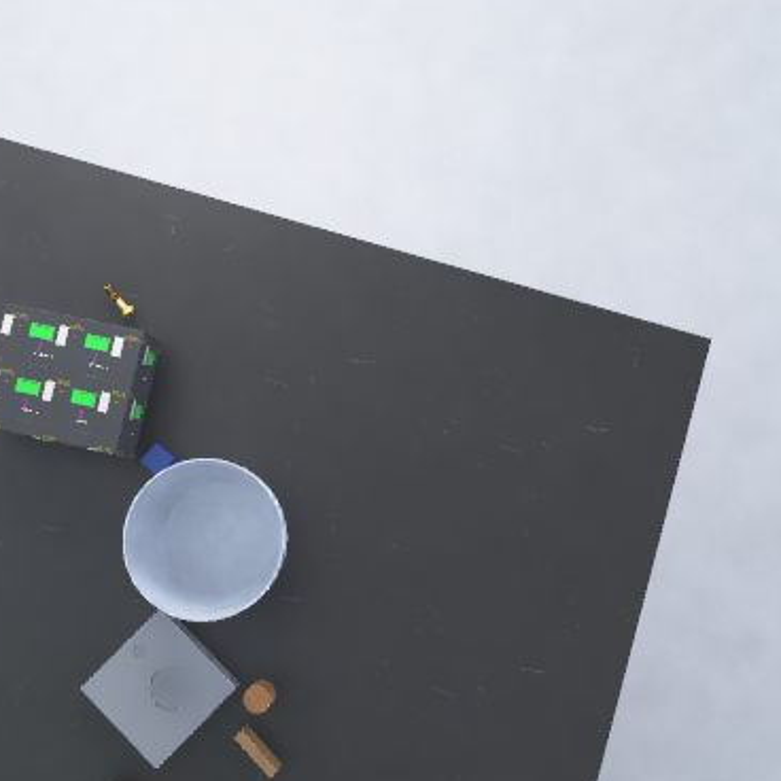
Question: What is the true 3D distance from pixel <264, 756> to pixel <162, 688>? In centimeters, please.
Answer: 12.4 cm

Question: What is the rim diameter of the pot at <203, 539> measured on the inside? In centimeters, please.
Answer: 15.0 cm

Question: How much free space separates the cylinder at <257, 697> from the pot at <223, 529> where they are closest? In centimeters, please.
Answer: 7.7 cm

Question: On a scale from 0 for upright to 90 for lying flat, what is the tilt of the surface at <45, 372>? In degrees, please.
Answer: 90°

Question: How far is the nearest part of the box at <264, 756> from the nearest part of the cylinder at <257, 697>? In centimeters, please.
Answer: 2.0 cm

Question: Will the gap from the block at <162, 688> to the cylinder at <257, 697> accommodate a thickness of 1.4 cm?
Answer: no

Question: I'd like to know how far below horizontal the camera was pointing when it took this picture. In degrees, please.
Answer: 83°

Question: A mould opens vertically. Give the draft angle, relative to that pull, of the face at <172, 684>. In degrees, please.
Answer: 90°

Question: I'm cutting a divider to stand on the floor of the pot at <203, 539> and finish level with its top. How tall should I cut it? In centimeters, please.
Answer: 9.7 cm

